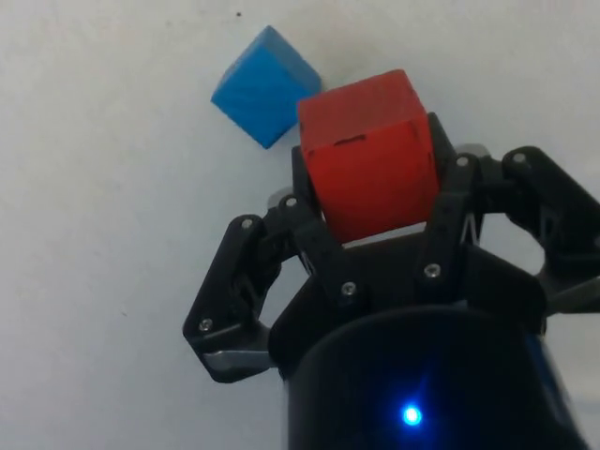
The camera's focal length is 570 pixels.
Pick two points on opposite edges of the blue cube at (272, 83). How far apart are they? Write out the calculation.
Real size ≈ 6.4 cm
Edge pixels: (236, 124), (299, 54)
Apparent size = sqrt((299 - 236)^2 + (124 - 54)^2) = 94 px
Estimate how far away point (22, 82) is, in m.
0.409
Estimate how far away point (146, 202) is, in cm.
45.8
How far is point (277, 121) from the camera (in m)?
0.362
